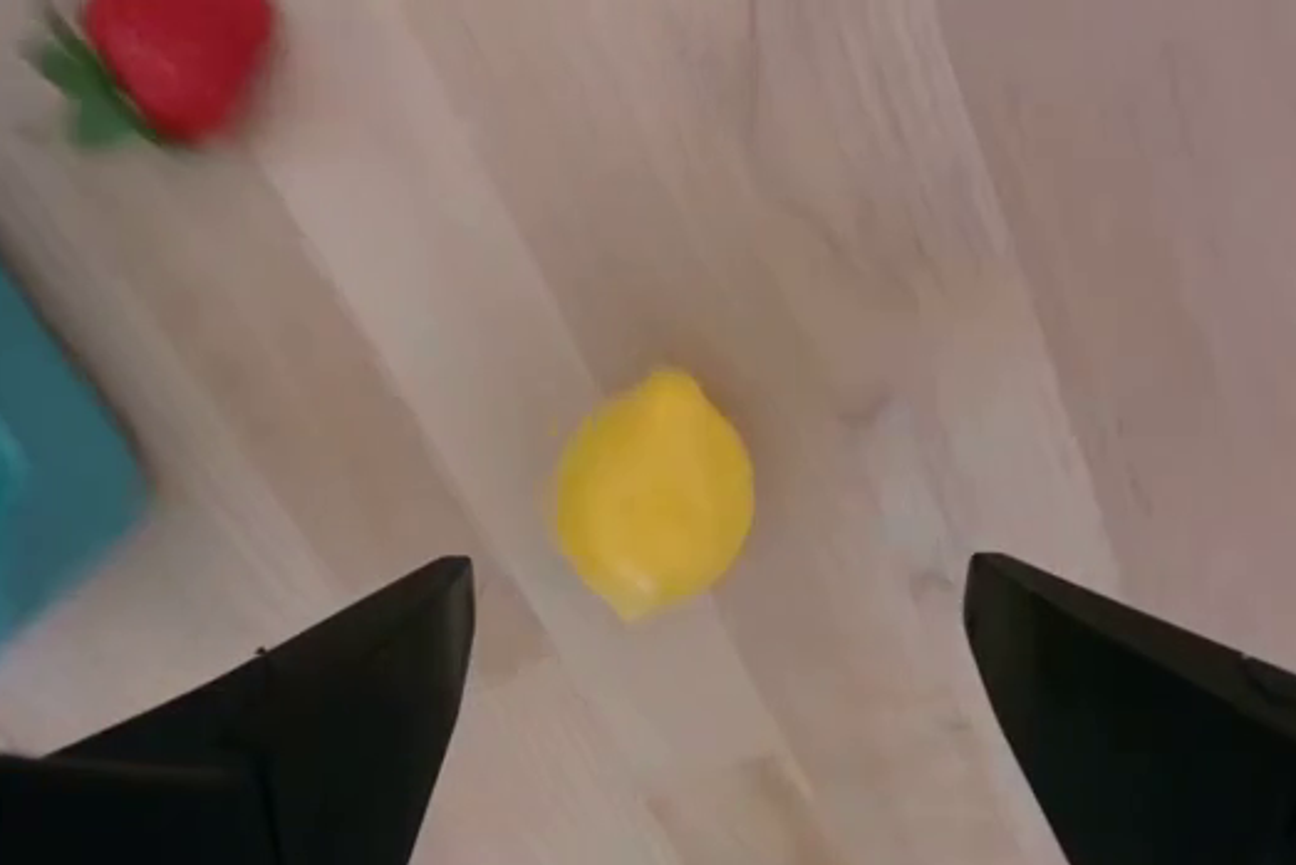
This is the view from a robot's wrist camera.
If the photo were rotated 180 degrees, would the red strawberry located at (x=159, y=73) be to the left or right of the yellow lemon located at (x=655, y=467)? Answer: Right
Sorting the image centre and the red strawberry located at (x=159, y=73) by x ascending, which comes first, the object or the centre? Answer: The object
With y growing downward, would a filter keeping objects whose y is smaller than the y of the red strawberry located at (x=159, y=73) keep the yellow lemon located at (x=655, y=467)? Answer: No
